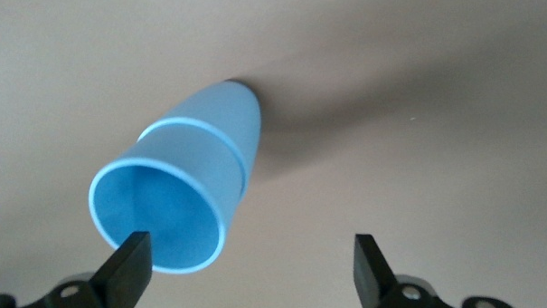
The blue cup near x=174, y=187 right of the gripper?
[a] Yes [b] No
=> b
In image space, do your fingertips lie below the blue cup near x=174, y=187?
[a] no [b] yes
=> b
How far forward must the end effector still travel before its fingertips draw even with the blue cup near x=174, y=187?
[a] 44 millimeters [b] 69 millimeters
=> b
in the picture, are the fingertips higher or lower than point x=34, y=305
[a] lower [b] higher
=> b
